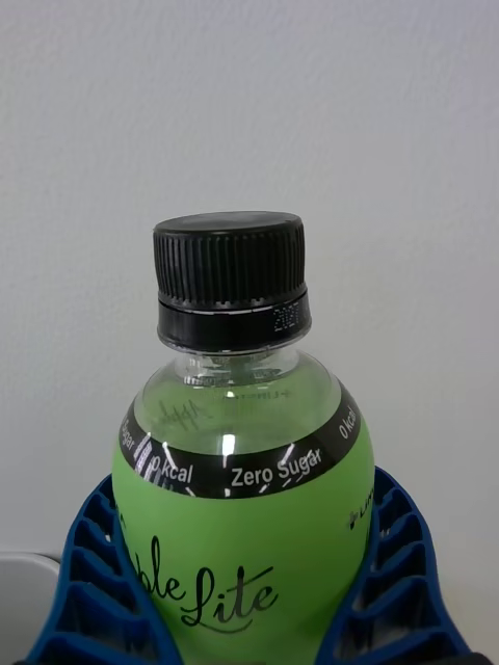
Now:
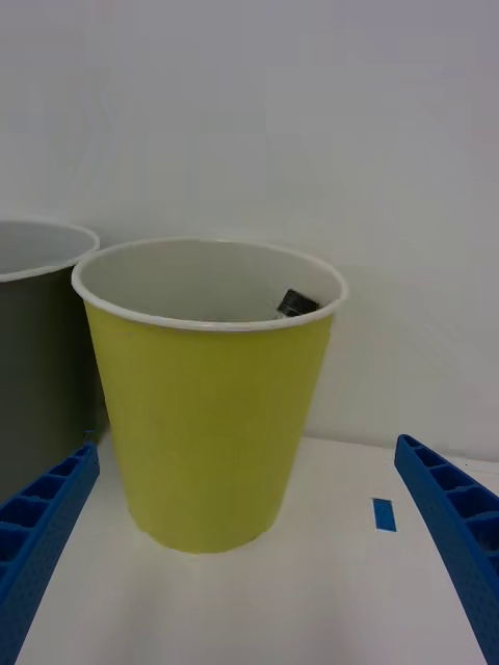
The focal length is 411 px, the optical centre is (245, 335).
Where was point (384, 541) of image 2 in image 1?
out of view
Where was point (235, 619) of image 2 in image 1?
out of view
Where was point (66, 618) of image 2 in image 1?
out of view
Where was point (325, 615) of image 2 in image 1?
out of view
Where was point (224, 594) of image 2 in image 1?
out of view
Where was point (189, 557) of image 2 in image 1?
out of view
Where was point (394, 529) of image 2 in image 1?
out of view
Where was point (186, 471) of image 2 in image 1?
out of view
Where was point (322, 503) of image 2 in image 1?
out of view
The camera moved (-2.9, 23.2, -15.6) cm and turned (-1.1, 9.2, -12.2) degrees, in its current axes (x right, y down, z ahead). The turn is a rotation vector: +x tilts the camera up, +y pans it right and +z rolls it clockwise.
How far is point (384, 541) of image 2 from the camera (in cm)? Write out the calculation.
In image 1: out of view, so can't triangulate
Depth by eye ≈ 37.4 cm
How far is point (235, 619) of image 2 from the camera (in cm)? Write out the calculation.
In image 1: out of view, so can't triangulate
Depth by eye ≈ 30.3 cm
